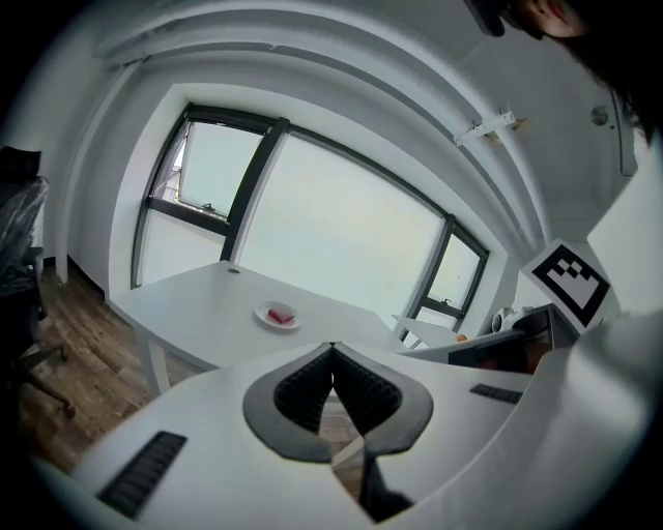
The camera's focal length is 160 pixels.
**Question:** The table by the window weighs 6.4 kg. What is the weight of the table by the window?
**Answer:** The table by the window weighs 6.4 kg.

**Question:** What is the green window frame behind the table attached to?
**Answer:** The window frame is black, not green; it's set in the white wall.

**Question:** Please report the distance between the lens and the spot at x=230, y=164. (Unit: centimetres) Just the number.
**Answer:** 95.1

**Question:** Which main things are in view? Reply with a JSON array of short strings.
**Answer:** ["table", "plate", "red object", "window", "office chair", "black-and-white marker", "gripper", "ceiling pipes"]

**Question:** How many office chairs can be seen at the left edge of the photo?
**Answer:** One chair

